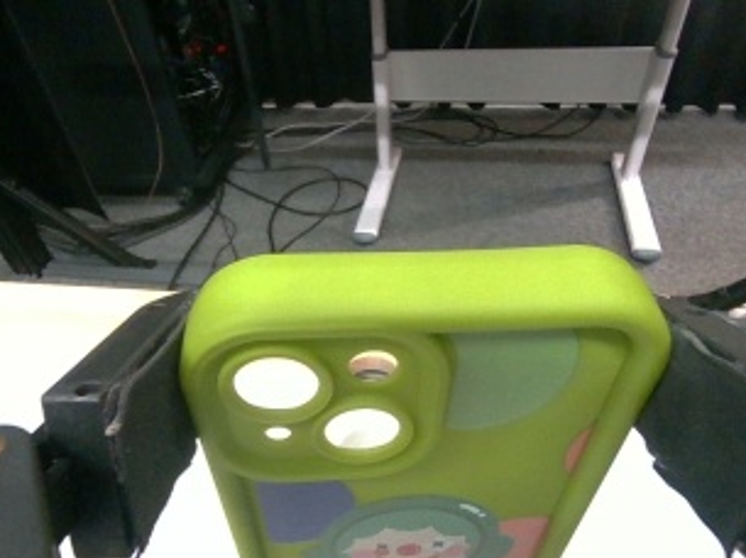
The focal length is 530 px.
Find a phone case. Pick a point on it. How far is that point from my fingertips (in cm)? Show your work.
Where the fingertips would meet: at (402, 323), depth ≈ 11.2 cm
Phone case: at (417, 385), depth ≈ 7.9 cm
Ahead = object depth - fingertip depth = 7.9 - 11.2 = -3.3 cm
Right of the fingertips ≈ -0.1 cm
Down from the fingertips ≈ 0.7 cm
Distance = √(ahead² + right² + down²) = √((-3.3)² + (-0.1)² + 0.7²) = 3.4 cm
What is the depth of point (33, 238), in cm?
147.9
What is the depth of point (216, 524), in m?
0.312
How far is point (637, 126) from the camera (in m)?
1.503
